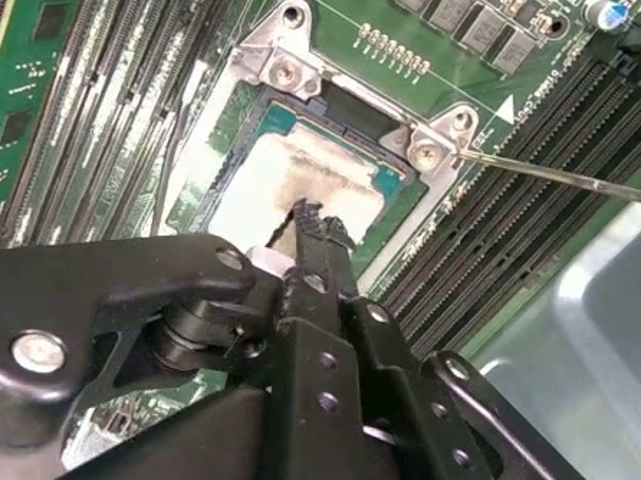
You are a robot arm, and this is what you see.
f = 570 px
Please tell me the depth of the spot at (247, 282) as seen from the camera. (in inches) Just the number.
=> 4.3
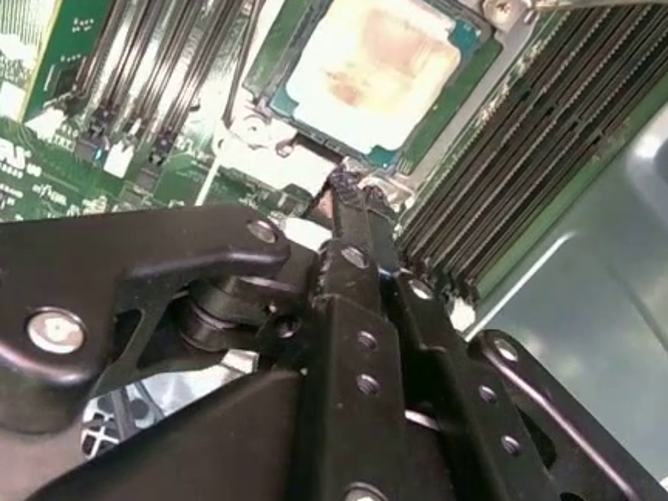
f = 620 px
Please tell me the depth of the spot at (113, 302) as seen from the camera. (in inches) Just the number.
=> 3.1
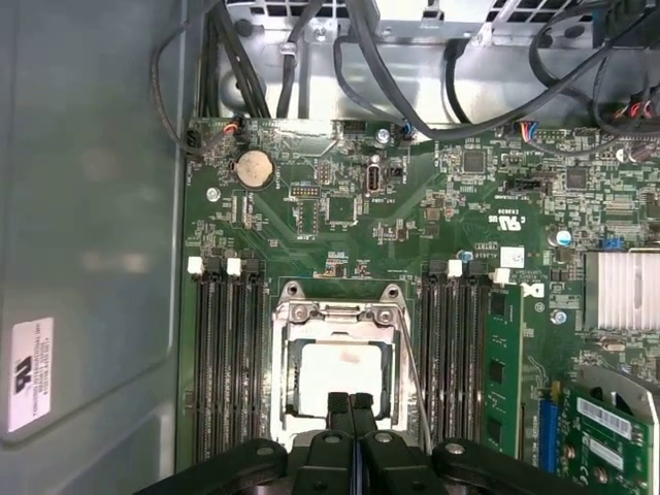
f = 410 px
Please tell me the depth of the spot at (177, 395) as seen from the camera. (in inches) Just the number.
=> 9.0
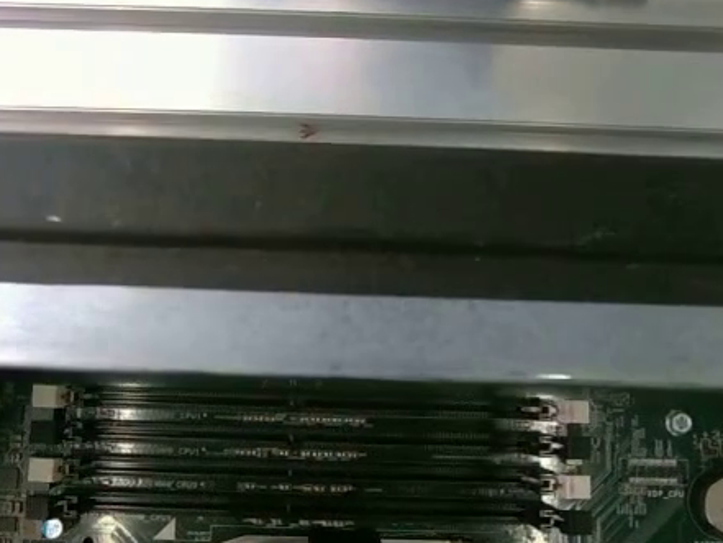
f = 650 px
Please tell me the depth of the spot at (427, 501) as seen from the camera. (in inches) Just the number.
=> 7.6
